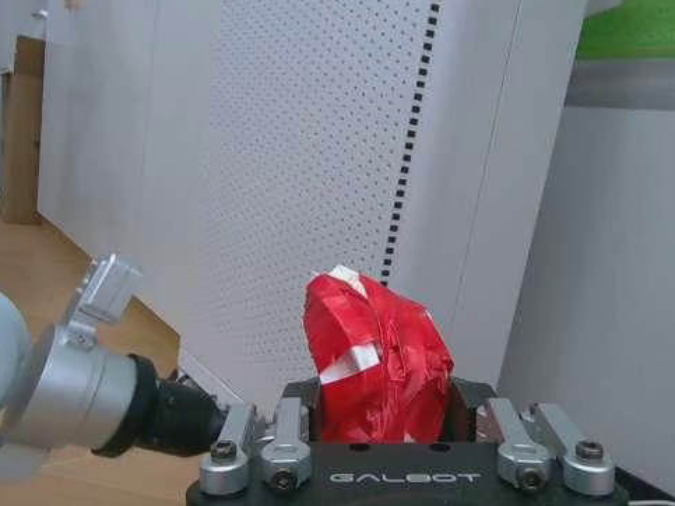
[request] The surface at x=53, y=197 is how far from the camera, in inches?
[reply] 83.1 inches
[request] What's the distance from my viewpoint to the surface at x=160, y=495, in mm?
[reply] 812 millimeters
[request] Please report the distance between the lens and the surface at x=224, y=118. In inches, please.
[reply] 38.1 inches
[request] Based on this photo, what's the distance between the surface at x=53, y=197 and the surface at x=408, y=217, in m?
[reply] 1.878 meters
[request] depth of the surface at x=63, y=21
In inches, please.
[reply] 78.6 inches
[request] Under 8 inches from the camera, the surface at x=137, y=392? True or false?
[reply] False
